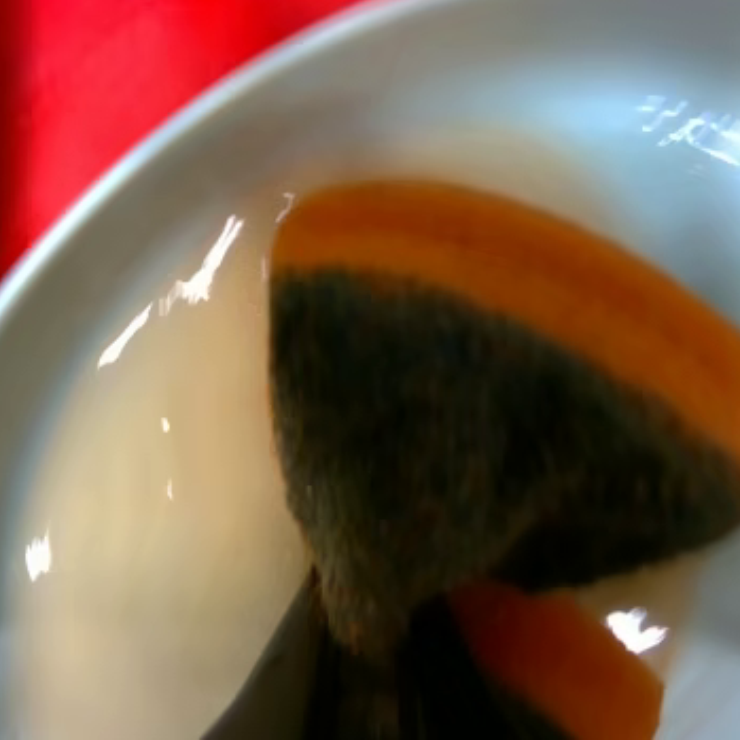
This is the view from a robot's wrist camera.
Query: What would you say the width of the sponge @ (520,410) is?
Result: Somewhere near 72 mm.
Query: what depth is the sponge @ (520,410) at
Result: Roughly 105 mm from the viewpoint.
